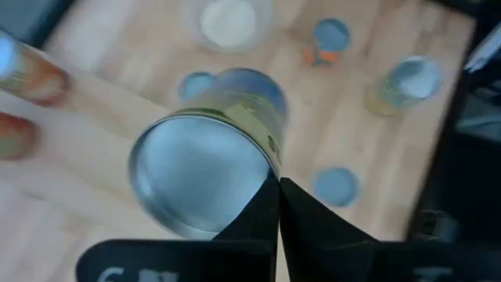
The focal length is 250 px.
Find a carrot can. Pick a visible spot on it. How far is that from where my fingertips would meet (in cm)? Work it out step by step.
Where the fingertips would meet: at (276, 188), depth ≈ 11.0 cm
Carrot can: at (18, 128), depth ≈ 34.3 cm
Ahead = object depth − fingertip depth = 34.3 − 11.0 = 23.3 cm
Right of the fingertips ≈ -33.0 cm
Down from the fingertips ≈ -3.9 cm
Distance = √(ahead² + right² + down²) = √(23.3² + (-33.0)² + (-3.9)²) = 40.6 cm
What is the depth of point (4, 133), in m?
0.323
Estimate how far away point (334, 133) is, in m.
0.453
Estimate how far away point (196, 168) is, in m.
0.119
